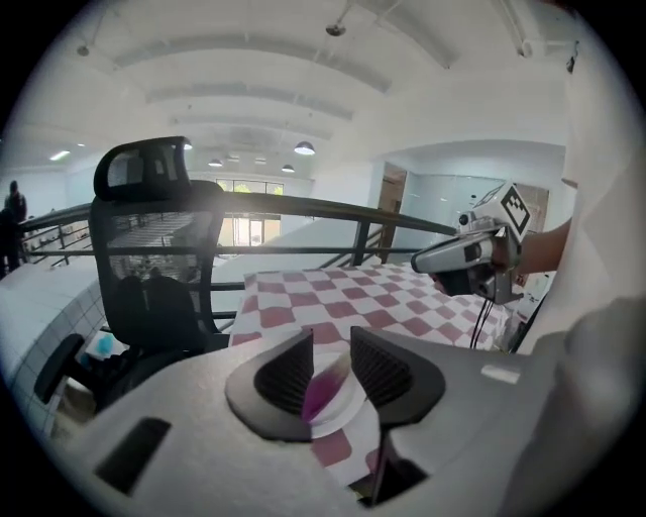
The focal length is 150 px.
- Which is the far one, the point at 300,172 or the point at 209,229? Return JSON.
- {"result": "point at 300,172"}
- If you measured straight from the point at 399,238 to the point at 300,172 with a ruler, what would you get, in feet? Return JSON.
- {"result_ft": 14.7}
- What's the depth to the point at 261,226, in feet? Return JSON.
- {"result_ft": 19.5}
- What's the distance between the point at 222,134 and the point at 459,188, in feet? Return JSON.
- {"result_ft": 23.7}
- So how far away from us is the point at 222,134 in this picture, in feet? Return JSON.
- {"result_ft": 12.2}
- How far is the point at 459,188 from me, looking through this camera, in feet? Return JSON.
- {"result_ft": 9.3}
- I'd like the distance from the camera to the point at 399,238. Use feet. Return JSON.
- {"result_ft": 14.2}
- What's the as-the-crow-flies distance from the point at 261,226 to the point at 445,211, in feet? Return JSON.
- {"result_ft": 20.7}
